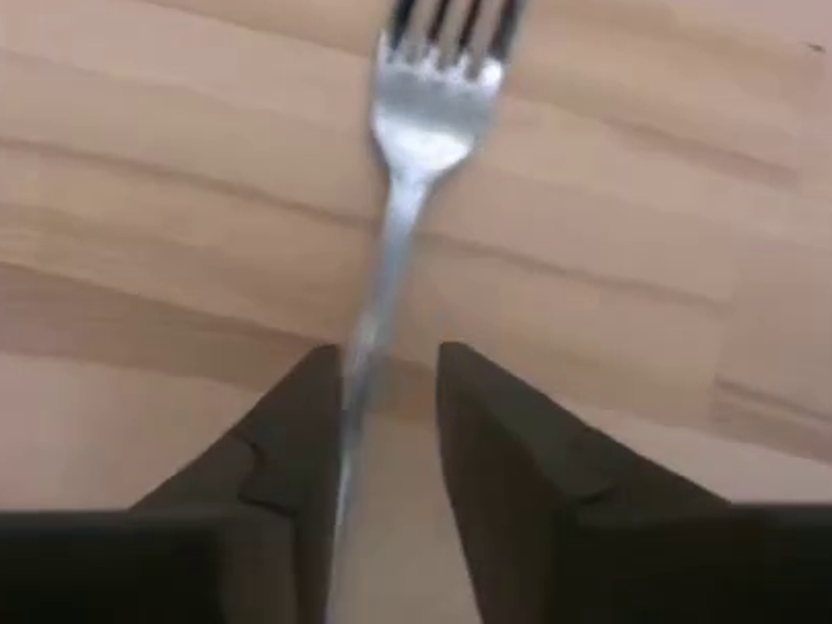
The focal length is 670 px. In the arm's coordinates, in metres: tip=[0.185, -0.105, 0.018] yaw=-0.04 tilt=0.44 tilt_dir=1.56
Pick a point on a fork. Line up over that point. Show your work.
Fork: at (423, 130)
Going straight down, the gripper lands at: (382, 358)
Error right in the image ~ 0.009 m
Error up in the image ~ 0.050 m
Image right, in the arm's axes = (cos(yaw), sin(yaw)) = (cos(-0.04), sin(-0.04)) = (0.999, -0.040)
Image up, in the arm's axes = (-sin(yaw), cos(yaw)) = (0.040, 0.999)
Move = error right * image right + error up * image up = 0.009 * (0.999, -0.040) + 0.050 * (0.040, 0.999) = (0.011, 0.050) m
New position = tip + move = (0.185, -0.105) + (0.011, 0.050) = (0.196, -0.055) m
Length of the move = sqrt(0.011**2 + 0.050**2) = 0.051 m
Lined up before the move (within 0.02 m)? 0.051 >= 0.02, so no
